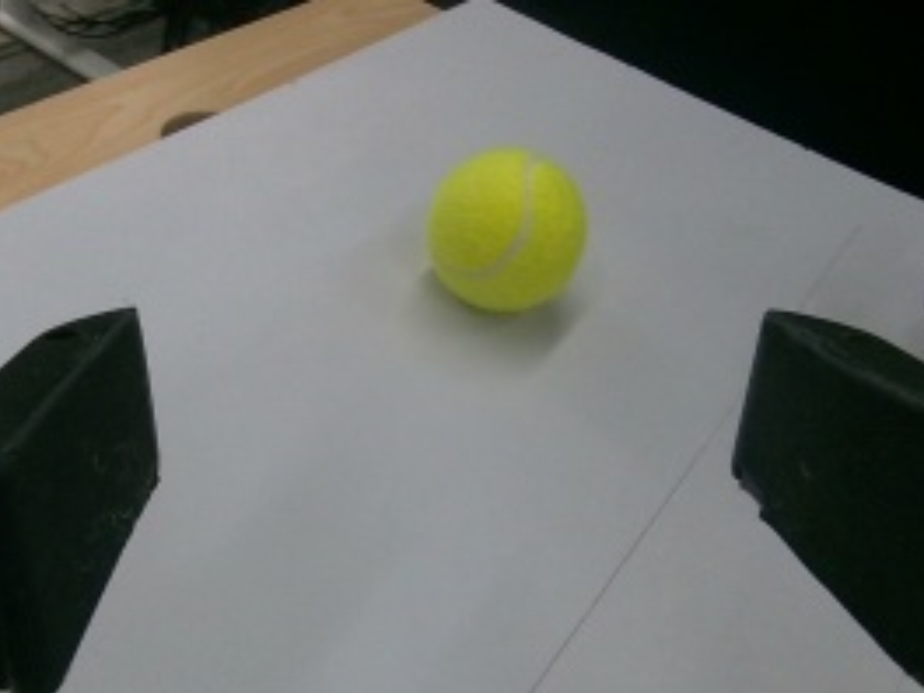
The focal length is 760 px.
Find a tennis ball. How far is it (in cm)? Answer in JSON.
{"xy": [509, 222], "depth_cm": 29.2}
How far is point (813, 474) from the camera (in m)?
0.09
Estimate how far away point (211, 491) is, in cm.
26.1
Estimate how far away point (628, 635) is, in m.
0.24
